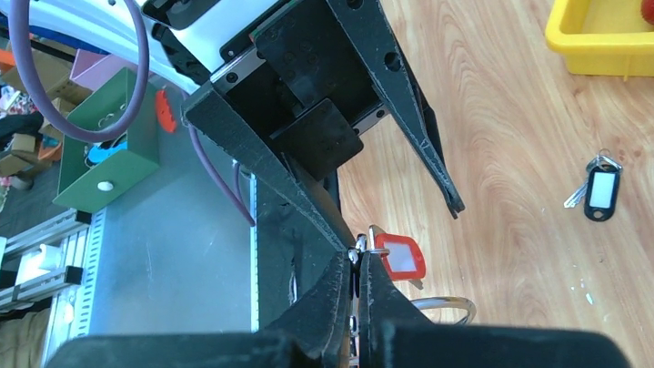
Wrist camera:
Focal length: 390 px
which way must the black-tagged key travel sideways to end up centred in the photo?
[1] left [2] right
1
Considering only the image's vertical axis, to reach the black-tagged key, which way does the yellow fruit tray located at x=609, y=45 need to move?
[1] up [2] down
2
